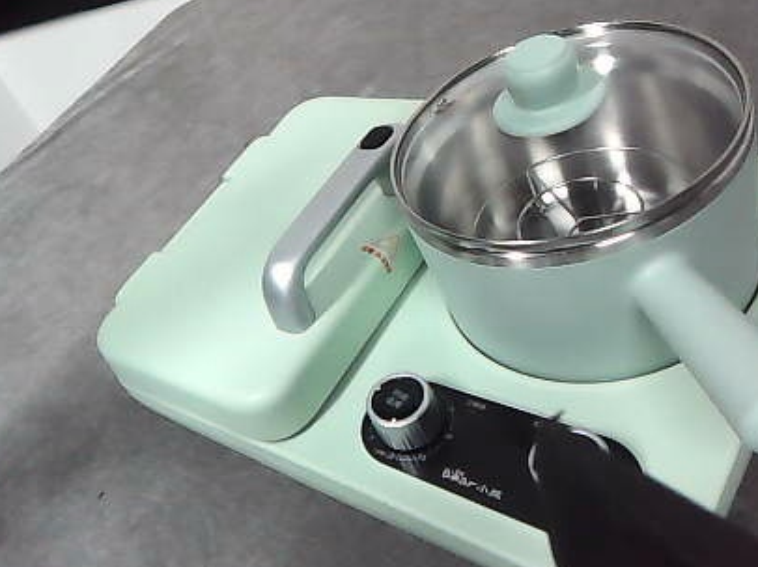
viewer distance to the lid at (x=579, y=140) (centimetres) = 38.7
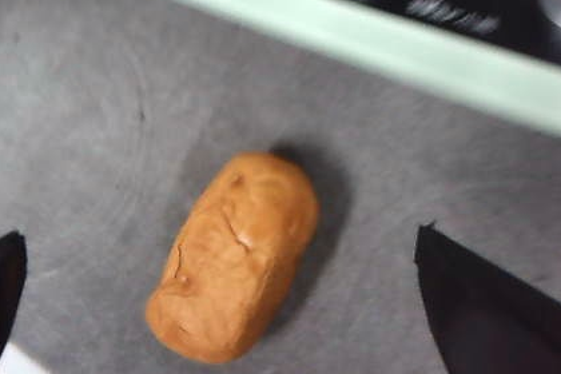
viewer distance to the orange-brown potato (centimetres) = 24.5
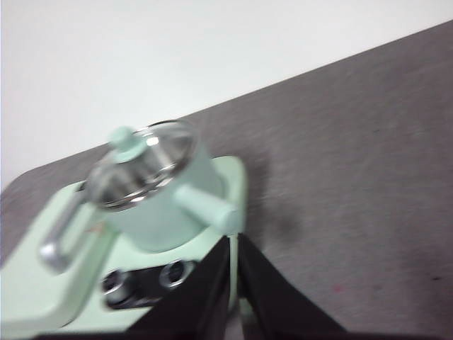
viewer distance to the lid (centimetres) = 39.4
